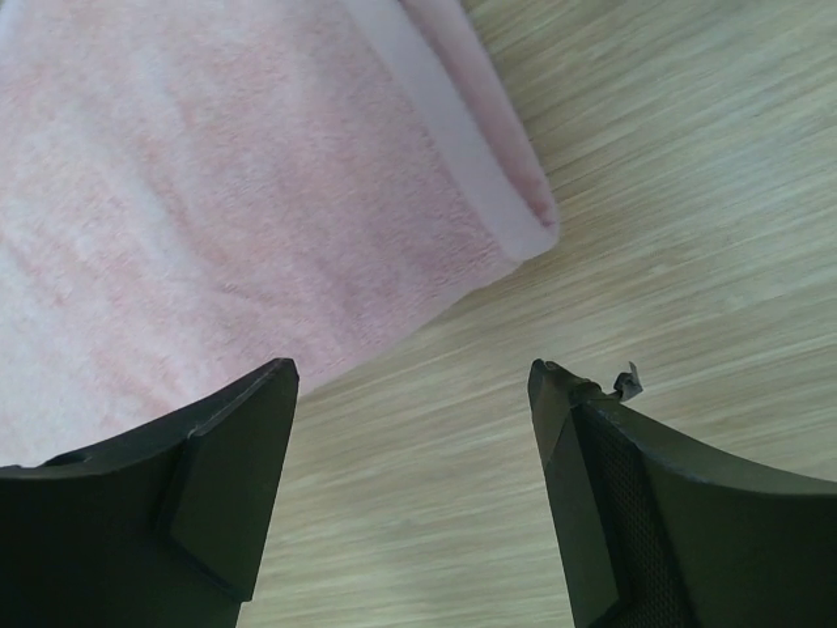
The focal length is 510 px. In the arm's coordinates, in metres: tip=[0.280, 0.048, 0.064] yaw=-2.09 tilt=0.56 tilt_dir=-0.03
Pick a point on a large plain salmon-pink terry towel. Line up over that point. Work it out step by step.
Large plain salmon-pink terry towel: at (245, 182)
Where the gripper would land: (452, 309)
Error right in the image ≈ -0.083 m
Error up in the image ≈ 0.045 m
Image right, in the arm's axes = (cos(yaw), sin(yaw)) = (cos(-2.09), sin(-2.09)) = (-0.496, -0.868)
Image up, in the arm's axes = (-sin(yaw), cos(yaw)) = (0.868, -0.496)
Move = error right × image right + error up × image up = -0.083 × (-0.496, -0.868) + 0.045 × (0.868, -0.496) = (0.080, 0.050) m
New position = tip + move = (0.280, 0.048) + (0.080, 0.050) = (0.360, 0.098) m
Length of the move = √(0.080² + 0.050²) = 0.094 m
Already lined up (within 0.02 m)? 0.094 ≥ 0.02, so no
